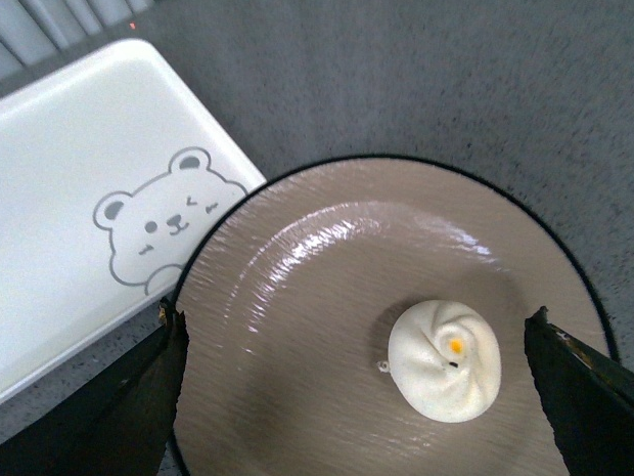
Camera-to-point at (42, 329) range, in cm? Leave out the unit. 27.5
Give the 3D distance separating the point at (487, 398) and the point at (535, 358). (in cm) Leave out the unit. 10.5
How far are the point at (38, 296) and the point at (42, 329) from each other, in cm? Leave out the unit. 2.8
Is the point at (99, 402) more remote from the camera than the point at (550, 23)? No
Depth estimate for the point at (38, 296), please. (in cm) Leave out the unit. 29.0
